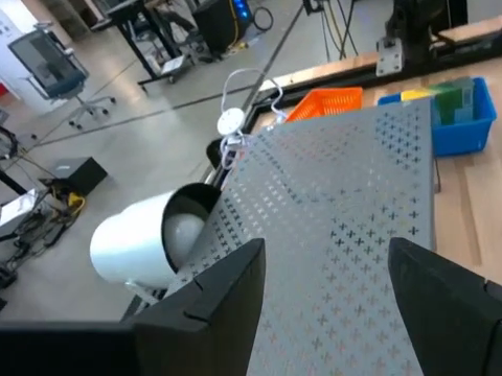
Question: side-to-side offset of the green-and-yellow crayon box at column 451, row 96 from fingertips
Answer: Right by 20.2 cm.

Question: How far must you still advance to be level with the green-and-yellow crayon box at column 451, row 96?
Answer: About 39.0 cm.

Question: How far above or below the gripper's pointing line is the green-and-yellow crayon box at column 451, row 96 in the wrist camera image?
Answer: Up by 1.9 cm.

